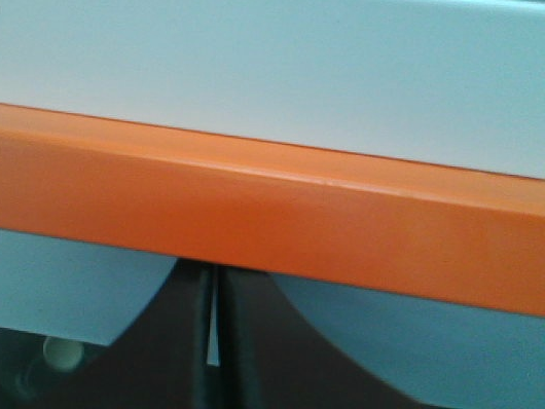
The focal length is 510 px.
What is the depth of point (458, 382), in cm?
15.3
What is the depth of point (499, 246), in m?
0.10
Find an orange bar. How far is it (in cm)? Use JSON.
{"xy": [399, 226], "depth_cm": 10.2}
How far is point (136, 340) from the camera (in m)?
0.07
